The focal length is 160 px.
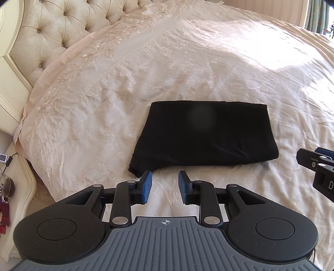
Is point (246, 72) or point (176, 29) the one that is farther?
point (176, 29)

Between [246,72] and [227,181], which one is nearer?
[227,181]

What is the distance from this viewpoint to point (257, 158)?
27.5cm

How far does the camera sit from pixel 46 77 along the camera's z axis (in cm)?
47.6

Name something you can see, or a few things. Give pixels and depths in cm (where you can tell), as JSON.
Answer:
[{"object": "nightstand", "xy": [12, 167]}, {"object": "pants", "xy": [205, 133], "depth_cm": 32.6}]

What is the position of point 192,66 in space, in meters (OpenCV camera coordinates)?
(0.090, -0.225, 0.443)

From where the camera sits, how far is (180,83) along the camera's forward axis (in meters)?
0.413

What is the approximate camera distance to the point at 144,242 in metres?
0.048

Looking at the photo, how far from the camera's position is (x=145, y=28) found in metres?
0.516

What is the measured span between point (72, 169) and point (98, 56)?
38.7 centimetres

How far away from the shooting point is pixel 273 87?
369 mm

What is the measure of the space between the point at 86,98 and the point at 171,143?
0.917ft

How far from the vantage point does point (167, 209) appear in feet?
0.842

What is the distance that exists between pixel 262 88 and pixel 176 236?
46.9cm

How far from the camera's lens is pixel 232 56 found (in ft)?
1.512

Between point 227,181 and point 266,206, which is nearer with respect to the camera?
point 266,206

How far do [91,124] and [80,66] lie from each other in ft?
0.859

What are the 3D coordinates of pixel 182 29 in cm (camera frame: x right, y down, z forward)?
(8.5, -50.2, 57.3)
